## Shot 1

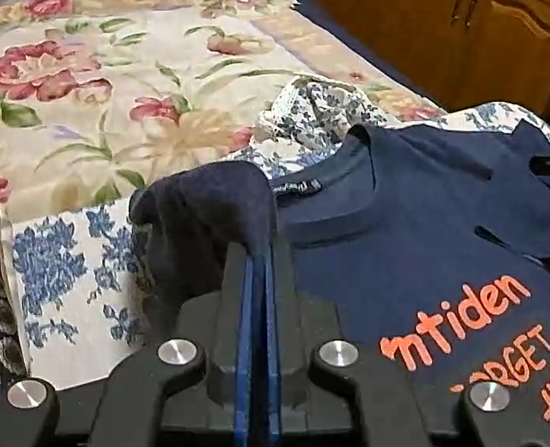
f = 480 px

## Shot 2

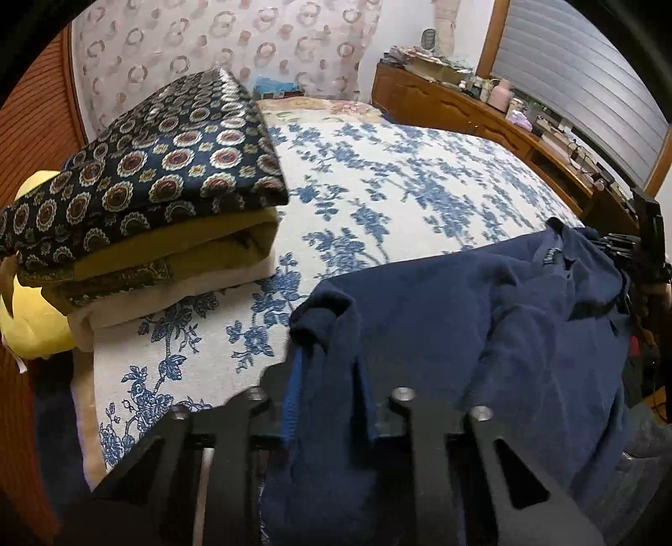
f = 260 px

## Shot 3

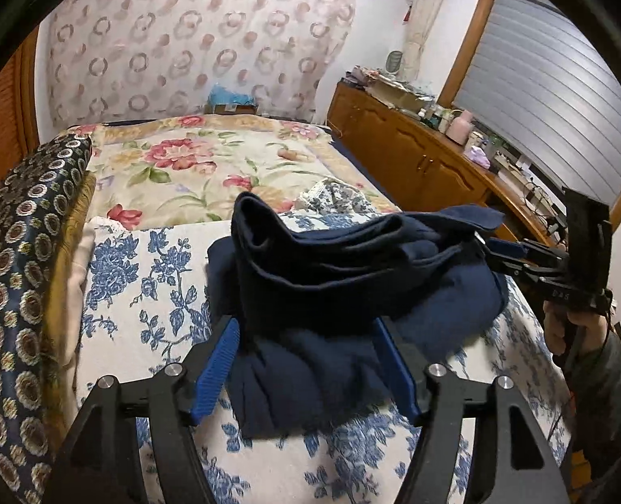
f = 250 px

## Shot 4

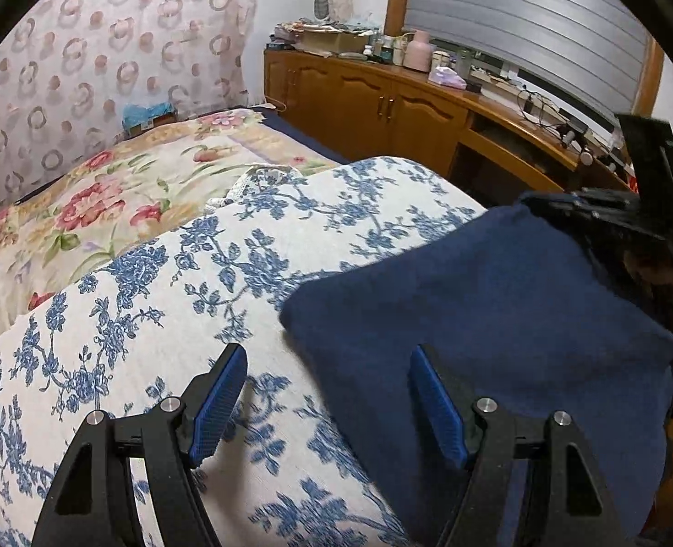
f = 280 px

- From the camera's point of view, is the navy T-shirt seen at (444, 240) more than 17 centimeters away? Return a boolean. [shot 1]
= True
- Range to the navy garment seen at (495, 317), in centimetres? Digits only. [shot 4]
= 15.0
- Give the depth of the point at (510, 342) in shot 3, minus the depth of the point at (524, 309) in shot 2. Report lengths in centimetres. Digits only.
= 8.6
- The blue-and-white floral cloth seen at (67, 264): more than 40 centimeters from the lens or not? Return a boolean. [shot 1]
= False
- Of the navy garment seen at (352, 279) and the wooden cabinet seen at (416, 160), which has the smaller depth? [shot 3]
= navy garment
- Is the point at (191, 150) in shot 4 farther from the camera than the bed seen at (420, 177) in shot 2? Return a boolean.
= True
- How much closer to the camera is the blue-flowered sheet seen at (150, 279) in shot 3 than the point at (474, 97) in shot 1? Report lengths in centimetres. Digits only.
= 128.7
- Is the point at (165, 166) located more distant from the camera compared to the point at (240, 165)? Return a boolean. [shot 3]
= False
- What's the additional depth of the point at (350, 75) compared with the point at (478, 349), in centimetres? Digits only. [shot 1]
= 74.3
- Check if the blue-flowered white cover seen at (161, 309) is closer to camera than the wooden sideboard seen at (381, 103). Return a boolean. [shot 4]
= True
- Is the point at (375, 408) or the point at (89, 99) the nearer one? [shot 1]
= point at (375, 408)
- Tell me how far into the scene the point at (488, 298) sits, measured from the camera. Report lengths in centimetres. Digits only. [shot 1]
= 31.1
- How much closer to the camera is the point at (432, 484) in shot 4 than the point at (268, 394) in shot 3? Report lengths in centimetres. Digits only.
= 2.3
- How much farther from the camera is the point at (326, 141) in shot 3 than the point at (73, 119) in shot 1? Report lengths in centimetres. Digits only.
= 40.2
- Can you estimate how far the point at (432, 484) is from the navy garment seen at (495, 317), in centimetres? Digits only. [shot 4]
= 10.2
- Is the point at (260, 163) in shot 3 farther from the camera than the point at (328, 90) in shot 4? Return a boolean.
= False
